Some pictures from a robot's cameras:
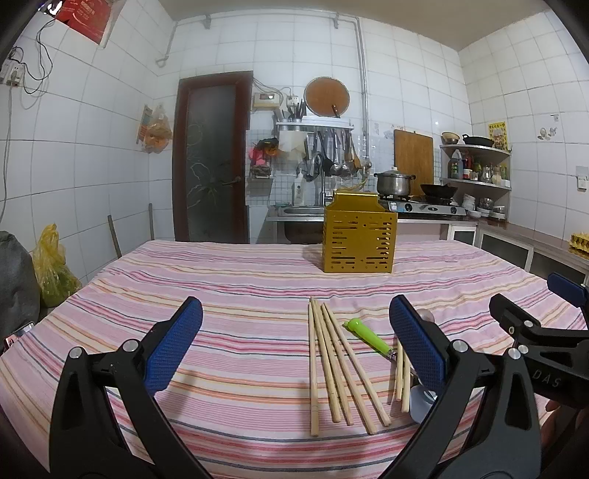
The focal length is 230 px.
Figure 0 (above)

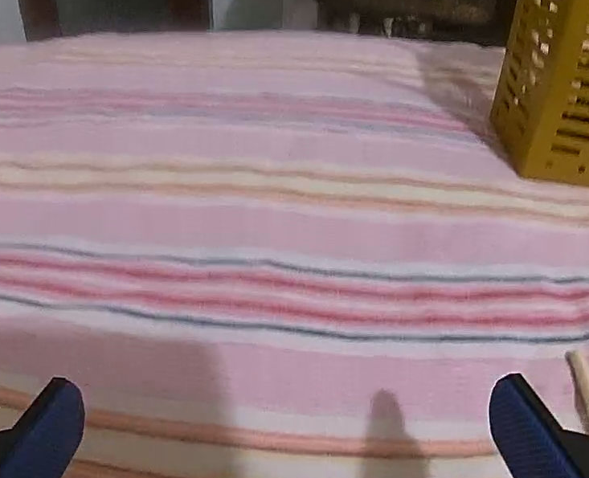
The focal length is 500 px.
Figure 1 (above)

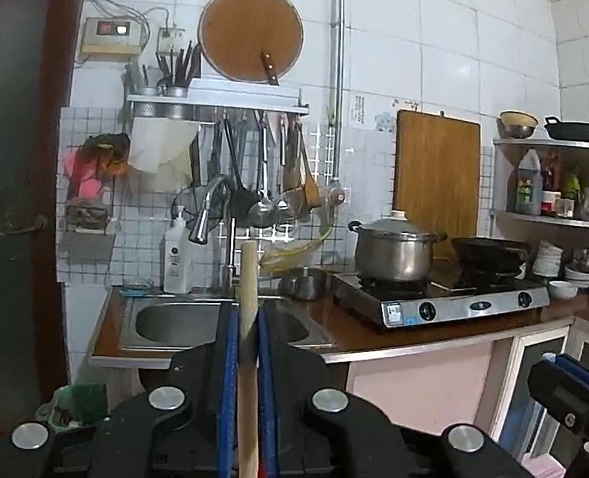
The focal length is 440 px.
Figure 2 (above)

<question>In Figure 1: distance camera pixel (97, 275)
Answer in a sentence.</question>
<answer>The distance between the lens and pixel (97, 275) is 19 centimetres.</answer>
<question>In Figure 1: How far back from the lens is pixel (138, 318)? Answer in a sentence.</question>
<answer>Pixel (138, 318) has a depth from the camera of 18 centimetres.</answer>
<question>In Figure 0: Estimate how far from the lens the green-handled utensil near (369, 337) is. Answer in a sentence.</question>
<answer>Measured from the camera, the green-handled utensil near (369, 337) is 24 centimetres away.</answer>
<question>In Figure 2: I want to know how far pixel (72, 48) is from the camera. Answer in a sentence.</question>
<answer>The z-distance from the camera to pixel (72, 48) is 123 centimetres.</answer>
